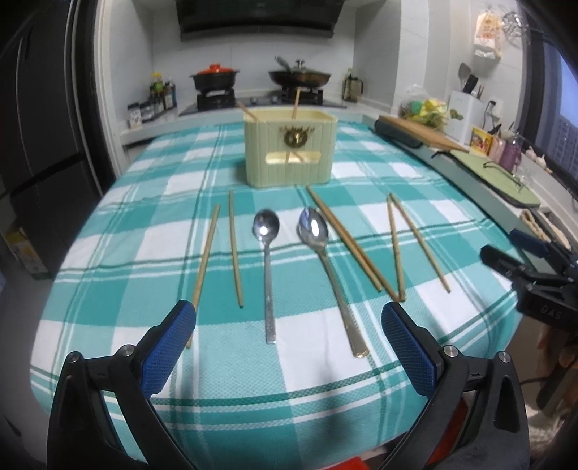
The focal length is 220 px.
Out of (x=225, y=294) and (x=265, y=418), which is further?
(x=225, y=294)

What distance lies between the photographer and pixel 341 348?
0.181m

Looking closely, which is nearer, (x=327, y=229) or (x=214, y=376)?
(x=214, y=376)

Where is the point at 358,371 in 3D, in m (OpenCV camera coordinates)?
(0.063, 0.115, 0.163)

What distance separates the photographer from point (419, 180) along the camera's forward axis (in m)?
0.463

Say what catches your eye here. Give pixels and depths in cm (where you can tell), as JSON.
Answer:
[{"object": "small spoon", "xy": [267, 260], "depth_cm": 26.4}, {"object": "cream utensil holder", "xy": [289, 156], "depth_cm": 35.9}, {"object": "larger spoon", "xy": [325, 260], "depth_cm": 26.1}, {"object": "dark fridge", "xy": [40, 145]}]

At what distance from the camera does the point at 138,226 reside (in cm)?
30.6

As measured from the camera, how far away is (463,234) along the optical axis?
1.032 ft

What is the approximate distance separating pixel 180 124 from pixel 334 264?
0.791 metres

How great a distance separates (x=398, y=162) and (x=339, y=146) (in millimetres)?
175

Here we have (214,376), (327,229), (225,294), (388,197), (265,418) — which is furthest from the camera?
(388,197)

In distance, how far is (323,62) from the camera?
42.35 inches

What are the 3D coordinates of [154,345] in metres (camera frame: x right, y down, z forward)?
(-0.050, 0.040, 0.067)

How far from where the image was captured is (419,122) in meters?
0.806

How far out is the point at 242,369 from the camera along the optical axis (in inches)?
6.50

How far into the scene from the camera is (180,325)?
9.1 centimetres

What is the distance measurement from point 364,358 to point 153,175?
1.771ft

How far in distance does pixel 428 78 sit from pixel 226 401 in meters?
1.380
